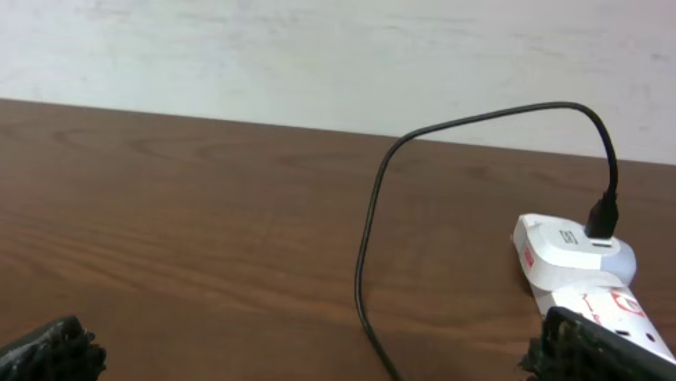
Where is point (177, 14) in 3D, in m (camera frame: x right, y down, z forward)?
(-0.210, -0.230, 0.568)

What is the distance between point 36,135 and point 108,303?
1.218ft

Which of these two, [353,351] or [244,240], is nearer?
[353,351]

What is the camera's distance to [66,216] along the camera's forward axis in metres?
0.414

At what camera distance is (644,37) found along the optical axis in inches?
21.17

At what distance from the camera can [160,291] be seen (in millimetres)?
335

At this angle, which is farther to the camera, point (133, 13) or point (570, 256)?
point (133, 13)

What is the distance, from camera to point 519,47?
0.555 m

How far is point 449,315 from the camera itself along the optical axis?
1.092 ft

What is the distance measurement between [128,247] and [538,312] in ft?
1.097

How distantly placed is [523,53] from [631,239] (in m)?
0.250

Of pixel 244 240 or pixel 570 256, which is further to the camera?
pixel 244 240

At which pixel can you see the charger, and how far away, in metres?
[567, 240], 0.336 metres

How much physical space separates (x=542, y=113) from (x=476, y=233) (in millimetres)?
261

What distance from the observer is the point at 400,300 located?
34.3cm

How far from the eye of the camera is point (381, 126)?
624 millimetres

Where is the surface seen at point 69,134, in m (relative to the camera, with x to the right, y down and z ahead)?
(-0.361, -0.075, 0.574)

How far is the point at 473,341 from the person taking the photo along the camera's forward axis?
12.30 inches
